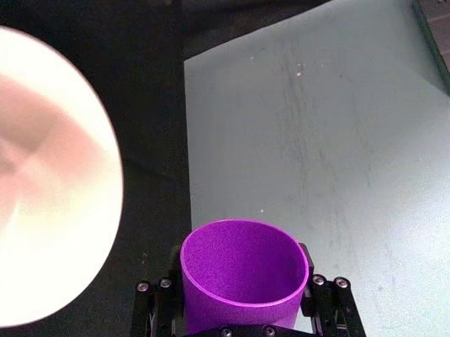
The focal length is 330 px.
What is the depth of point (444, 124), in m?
0.681
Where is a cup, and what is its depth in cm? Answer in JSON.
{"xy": [241, 274], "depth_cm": 16.0}
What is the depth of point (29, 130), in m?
0.213
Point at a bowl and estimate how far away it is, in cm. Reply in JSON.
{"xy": [23, 177], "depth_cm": 21.8}
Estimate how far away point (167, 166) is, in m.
0.449
